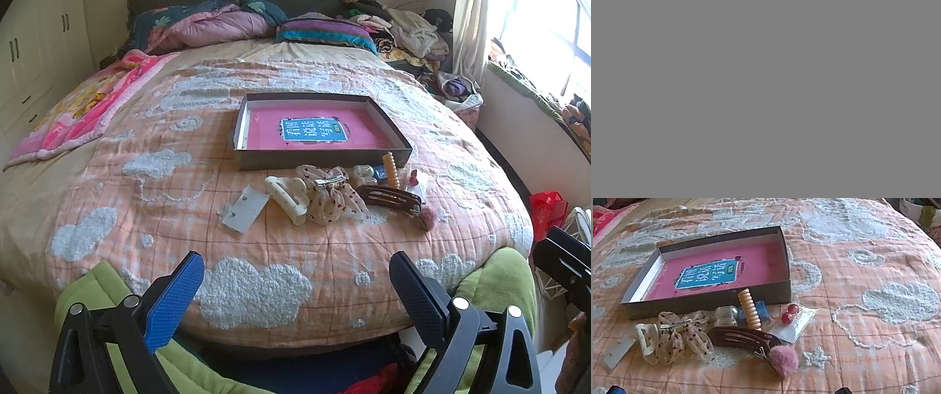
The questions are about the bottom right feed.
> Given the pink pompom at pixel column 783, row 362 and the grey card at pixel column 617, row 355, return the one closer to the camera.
pink pompom
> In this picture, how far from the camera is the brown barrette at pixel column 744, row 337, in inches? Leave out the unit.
13.6
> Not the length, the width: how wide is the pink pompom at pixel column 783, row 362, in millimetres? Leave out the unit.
34
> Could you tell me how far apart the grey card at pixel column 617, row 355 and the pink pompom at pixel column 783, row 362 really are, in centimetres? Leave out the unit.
26.6
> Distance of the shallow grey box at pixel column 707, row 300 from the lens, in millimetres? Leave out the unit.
403
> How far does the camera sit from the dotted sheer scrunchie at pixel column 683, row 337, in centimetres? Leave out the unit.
35.3
